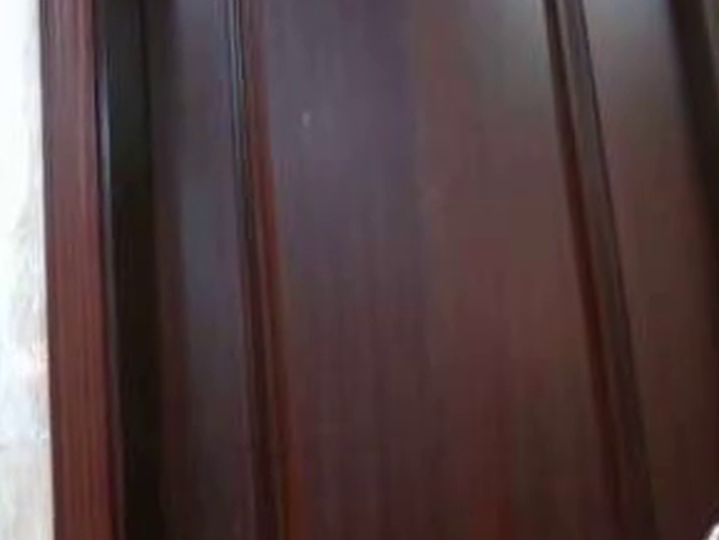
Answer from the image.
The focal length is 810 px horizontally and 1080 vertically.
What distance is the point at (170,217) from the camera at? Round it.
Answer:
Roughly 107cm.
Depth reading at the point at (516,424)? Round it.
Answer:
About 93cm from the camera.
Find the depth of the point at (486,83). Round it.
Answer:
Around 103cm.
